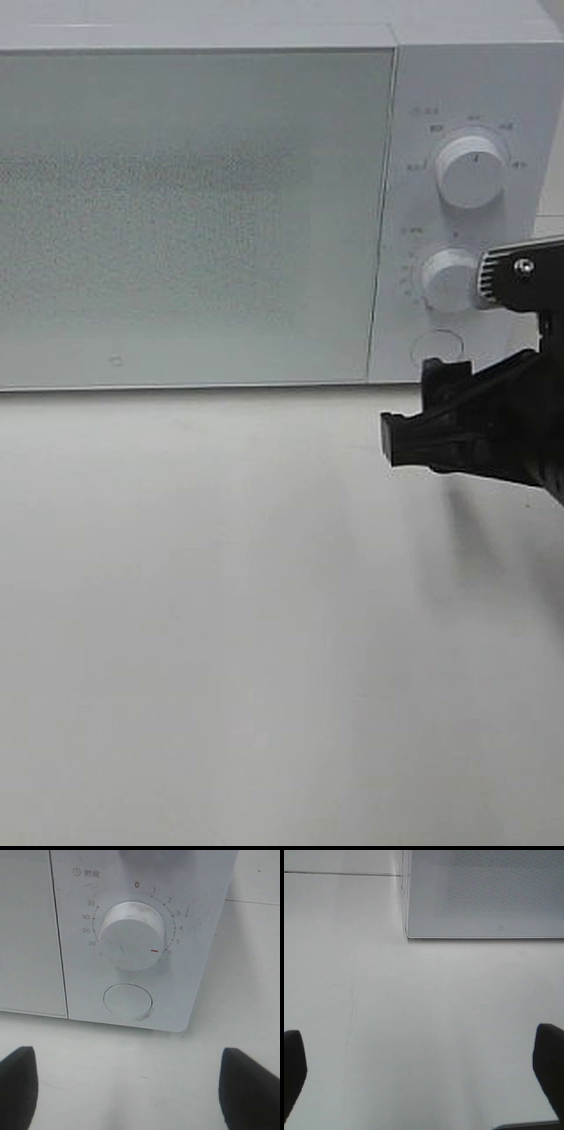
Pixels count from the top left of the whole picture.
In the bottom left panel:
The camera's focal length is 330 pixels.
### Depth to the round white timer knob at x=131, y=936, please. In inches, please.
7.1

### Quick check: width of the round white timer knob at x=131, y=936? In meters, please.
0.035

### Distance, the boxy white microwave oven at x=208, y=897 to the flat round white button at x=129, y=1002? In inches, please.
3.8

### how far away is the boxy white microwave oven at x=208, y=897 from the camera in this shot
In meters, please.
0.177

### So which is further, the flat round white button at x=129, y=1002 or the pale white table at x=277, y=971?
pale white table

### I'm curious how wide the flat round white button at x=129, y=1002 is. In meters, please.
0.035

